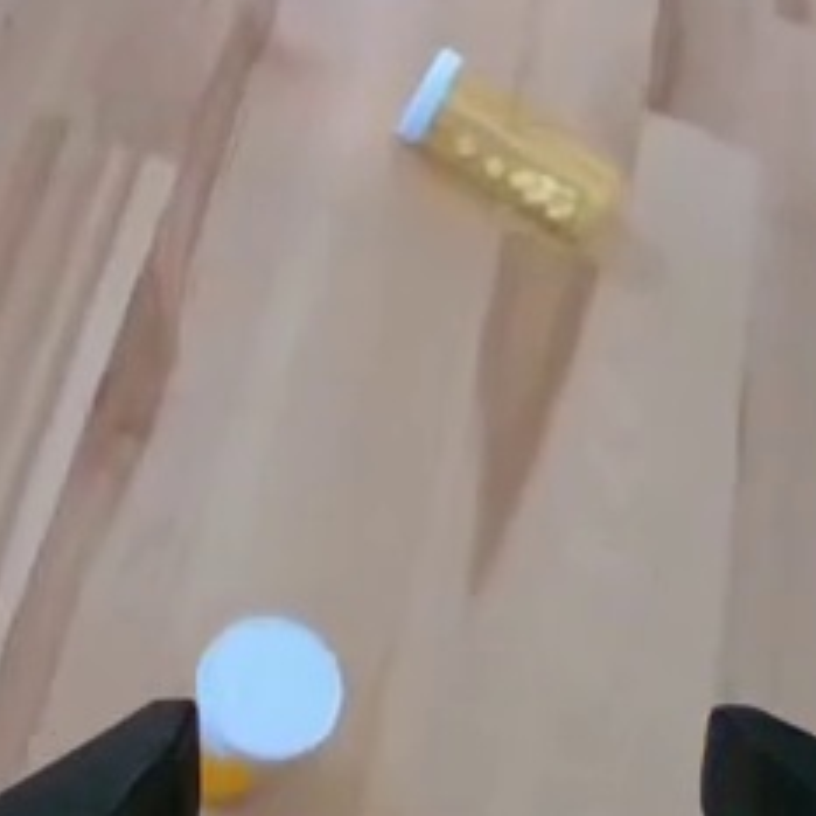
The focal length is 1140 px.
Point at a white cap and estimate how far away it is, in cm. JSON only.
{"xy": [267, 677], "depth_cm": 20.3}
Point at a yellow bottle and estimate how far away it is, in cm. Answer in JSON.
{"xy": [471, 127], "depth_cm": 34.5}
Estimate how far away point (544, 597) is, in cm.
30.0
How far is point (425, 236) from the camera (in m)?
0.331
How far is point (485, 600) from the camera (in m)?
0.294
